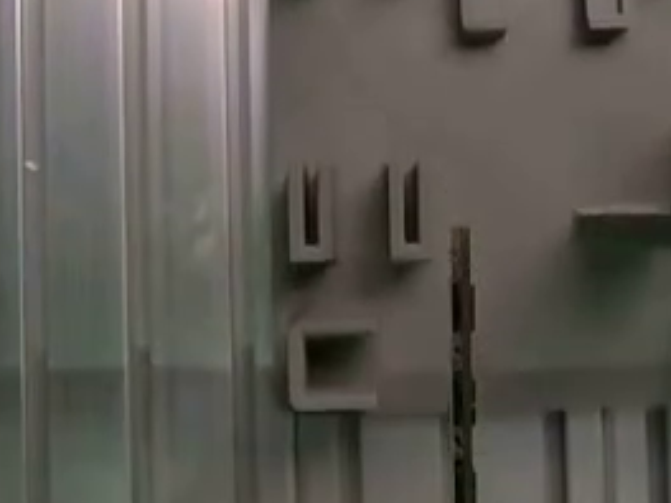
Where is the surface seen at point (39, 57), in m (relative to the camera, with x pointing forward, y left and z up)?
(0.394, 0.114, 0.076)

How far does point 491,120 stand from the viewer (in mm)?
380

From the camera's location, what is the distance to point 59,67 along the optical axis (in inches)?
15.50

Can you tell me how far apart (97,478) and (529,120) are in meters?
0.214

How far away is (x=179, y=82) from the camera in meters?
0.391

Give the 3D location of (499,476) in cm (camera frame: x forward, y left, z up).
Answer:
(39.1, -6.3, -8.6)

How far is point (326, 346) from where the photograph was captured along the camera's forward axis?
1.194 ft

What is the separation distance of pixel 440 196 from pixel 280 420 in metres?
0.105

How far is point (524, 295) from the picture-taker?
0.382 m

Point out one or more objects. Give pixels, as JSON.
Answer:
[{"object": "ram", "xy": [461, 372]}]

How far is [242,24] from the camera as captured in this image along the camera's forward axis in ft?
1.274

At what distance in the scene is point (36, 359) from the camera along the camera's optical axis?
397mm

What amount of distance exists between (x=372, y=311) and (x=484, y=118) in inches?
3.34

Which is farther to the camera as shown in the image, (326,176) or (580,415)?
(580,415)

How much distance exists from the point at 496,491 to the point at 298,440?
0.257 feet

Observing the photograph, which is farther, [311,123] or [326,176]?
[311,123]

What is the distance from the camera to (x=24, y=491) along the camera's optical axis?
39.9 cm
